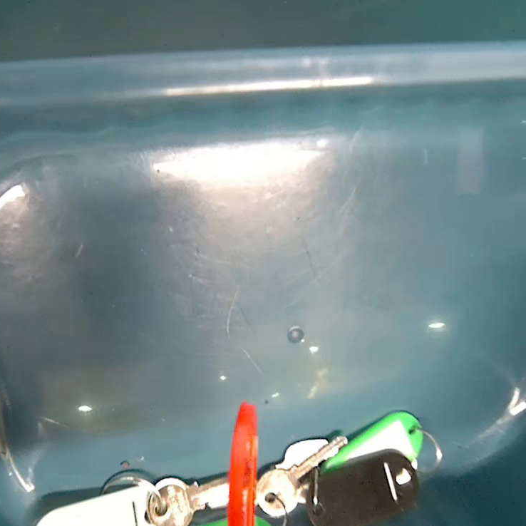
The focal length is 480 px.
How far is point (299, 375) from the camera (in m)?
0.196
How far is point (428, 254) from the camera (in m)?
0.188
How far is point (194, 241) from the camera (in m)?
0.169
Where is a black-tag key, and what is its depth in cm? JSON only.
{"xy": [366, 492], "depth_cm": 19.3}
